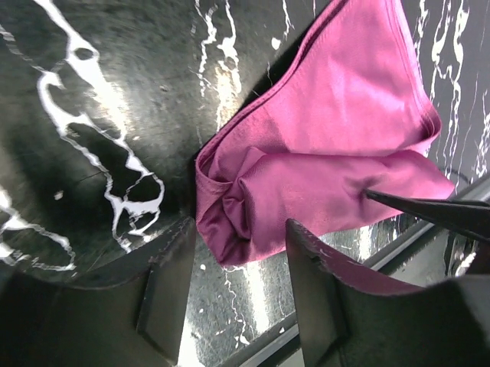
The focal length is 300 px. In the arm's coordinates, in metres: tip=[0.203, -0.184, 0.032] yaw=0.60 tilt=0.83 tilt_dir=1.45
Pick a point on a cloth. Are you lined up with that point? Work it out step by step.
Cloth: pixel (347, 124)
Where the gripper would land if lowered vertically: (226, 215)
Offset right in the picture ≈ 0.103 m
Offset up in the picture ≈ 0.045 m
Picture right, in the arm's axes = (cos(yaw), sin(yaw)) = (cos(0.60), sin(0.60)) = (0.825, 0.565)
Picture up, in the arm's axes = (-sin(yaw), cos(yaw)) = (-0.565, 0.825)
Move = offset right · picture right + offset up · picture up = 0.103 · (0.825, 0.565) + 0.045 · (-0.565, 0.825) = (0.060, 0.095) m
Target = tip + move = (0.203, -0.184) + (0.060, 0.095) = (0.263, -0.089) m
Distance to move = √(0.060² + 0.095²) = 0.112 m
Lined up (within 0.02 m)? 0.112 ≥ 0.02, so no
